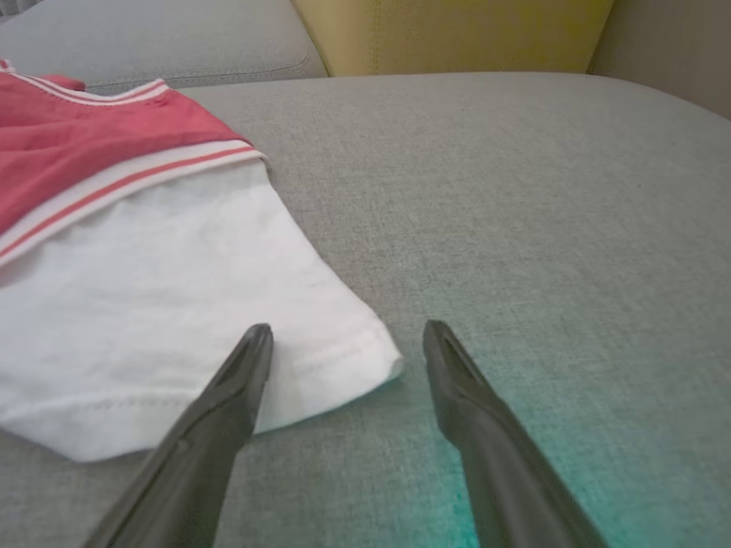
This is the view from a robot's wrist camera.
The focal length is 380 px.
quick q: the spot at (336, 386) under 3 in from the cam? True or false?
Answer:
False
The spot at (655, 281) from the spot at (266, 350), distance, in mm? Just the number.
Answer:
138
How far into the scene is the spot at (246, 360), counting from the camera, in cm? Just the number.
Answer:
8.8
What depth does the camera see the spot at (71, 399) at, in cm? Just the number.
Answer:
8.3
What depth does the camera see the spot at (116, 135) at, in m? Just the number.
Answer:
0.146
